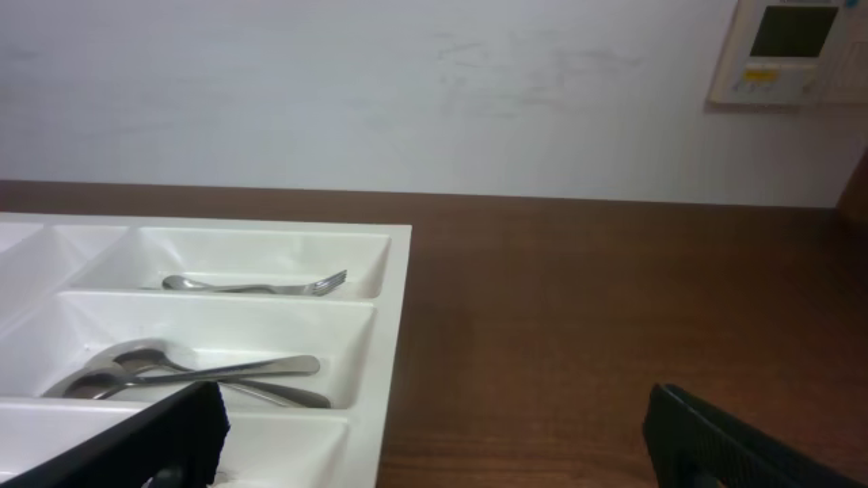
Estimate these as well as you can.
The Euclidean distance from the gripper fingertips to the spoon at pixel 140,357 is 317 mm.
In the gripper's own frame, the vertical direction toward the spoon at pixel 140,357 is down.
